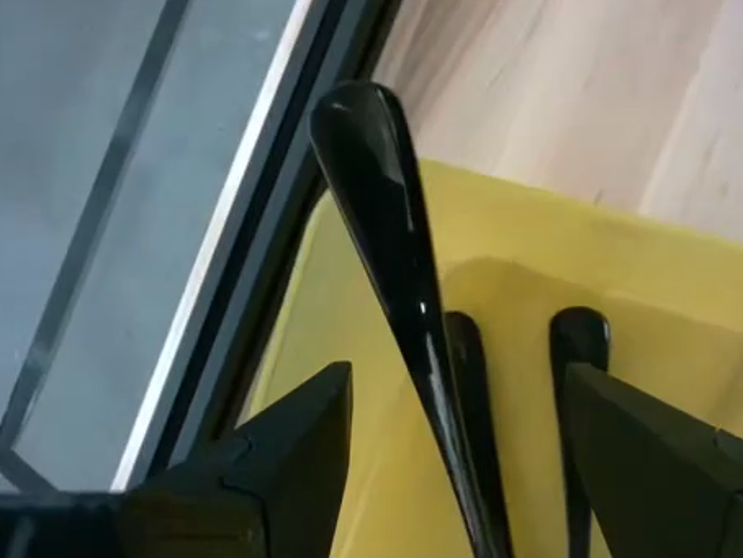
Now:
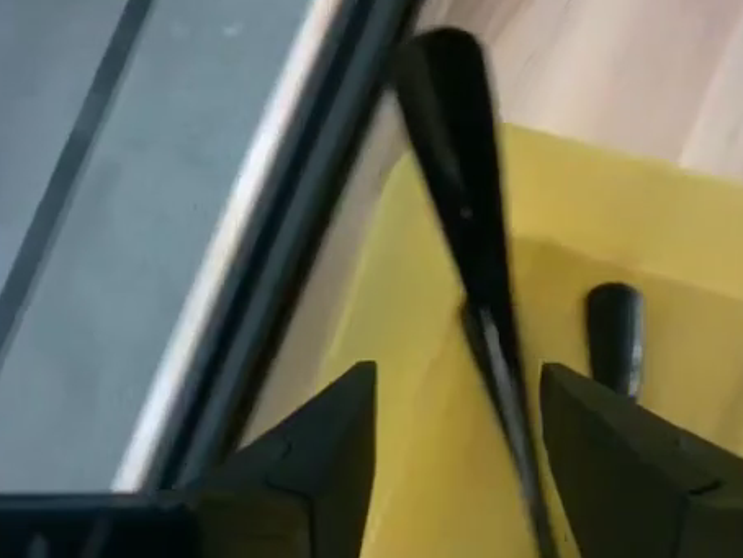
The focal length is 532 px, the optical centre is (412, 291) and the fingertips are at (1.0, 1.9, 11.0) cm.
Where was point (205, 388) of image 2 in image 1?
[189, 387]
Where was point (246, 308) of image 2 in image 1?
[224, 311]
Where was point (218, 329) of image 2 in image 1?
[198, 331]
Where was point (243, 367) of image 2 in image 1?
[225, 364]
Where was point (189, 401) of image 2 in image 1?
[174, 398]
